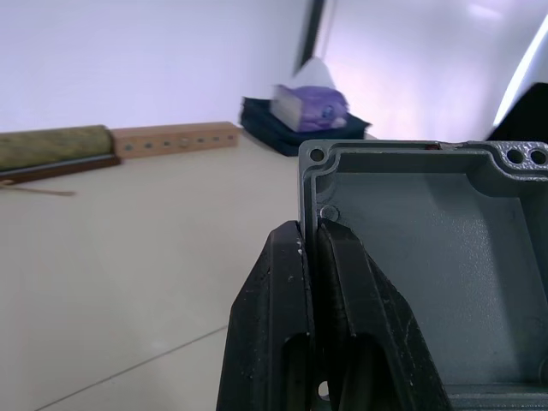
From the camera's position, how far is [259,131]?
0.63 metres

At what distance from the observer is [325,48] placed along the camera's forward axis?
1.00 m

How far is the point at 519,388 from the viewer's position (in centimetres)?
9.1

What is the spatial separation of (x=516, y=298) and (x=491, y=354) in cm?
2.0

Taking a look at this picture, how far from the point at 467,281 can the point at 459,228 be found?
1.7 cm

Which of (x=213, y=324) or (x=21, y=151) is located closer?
(x=213, y=324)

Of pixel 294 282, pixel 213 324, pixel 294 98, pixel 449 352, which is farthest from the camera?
pixel 294 98

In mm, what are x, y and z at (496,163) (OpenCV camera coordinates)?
(73, -13, 109)

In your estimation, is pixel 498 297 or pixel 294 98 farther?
pixel 294 98

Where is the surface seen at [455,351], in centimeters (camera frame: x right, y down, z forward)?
(5.3, 4.3, 9.7)

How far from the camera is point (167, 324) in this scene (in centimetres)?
25.9

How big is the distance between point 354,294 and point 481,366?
6.4 cm

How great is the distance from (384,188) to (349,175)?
1.3 centimetres

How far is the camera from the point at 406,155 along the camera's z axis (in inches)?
4.20

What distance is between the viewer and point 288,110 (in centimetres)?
63.3

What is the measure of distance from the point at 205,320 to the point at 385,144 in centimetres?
21.6

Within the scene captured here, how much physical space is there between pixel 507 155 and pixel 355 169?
0.05m

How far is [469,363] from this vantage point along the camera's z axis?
3.77 inches

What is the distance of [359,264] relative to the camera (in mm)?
69

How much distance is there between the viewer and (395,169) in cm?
11.3

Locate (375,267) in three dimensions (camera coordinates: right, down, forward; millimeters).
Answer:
(21, 13, 70)

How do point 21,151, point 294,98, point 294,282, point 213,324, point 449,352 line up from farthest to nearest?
point 294,98
point 21,151
point 213,324
point 449,352
point 294,282

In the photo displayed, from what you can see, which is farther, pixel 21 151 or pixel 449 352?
pixel 21 151
